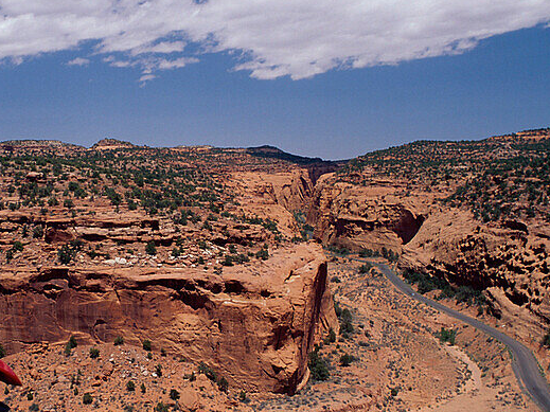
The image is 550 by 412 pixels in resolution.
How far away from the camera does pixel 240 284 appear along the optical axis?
772 inches

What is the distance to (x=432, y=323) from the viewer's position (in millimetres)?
37033

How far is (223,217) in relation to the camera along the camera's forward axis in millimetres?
26012

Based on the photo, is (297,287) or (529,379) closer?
(297,287)

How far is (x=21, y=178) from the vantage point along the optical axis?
26.3m

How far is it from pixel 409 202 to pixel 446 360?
30.3m

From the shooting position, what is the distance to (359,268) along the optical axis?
50068 millimetres

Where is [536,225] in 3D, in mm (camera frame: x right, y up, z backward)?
(15925, -1427, -39201)

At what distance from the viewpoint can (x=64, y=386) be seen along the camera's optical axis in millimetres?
17538

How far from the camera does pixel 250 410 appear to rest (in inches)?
744

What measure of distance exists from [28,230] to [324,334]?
1387 cm

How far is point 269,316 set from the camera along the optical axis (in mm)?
19319

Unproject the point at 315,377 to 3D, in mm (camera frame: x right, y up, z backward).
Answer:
(1553, -7007, -22983)

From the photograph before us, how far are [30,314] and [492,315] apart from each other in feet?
94.6

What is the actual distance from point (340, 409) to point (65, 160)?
22757 mm

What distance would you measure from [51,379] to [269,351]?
7.65 meters

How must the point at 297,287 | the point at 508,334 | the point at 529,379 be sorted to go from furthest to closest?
1. the point at 508,334
2. the point at 529,379
3. the point at 297,287

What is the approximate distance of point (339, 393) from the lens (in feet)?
73.1

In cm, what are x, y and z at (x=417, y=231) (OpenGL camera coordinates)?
(1306, -268, -5740)

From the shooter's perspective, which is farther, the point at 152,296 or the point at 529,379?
the point at 529,379

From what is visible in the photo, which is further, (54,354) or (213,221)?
(213,221)

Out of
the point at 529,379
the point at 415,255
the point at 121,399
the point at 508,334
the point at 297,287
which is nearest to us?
the point at 121,399

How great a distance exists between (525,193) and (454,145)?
39.9 meters
